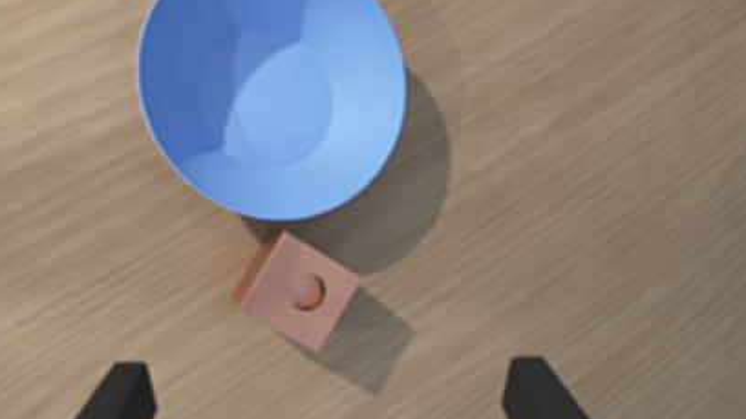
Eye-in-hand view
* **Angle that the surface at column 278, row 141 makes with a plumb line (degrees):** 90 degrees
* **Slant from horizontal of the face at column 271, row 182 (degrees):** 48 degrees
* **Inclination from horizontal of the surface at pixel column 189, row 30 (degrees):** 51 degrees
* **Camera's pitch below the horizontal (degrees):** 69 degrees
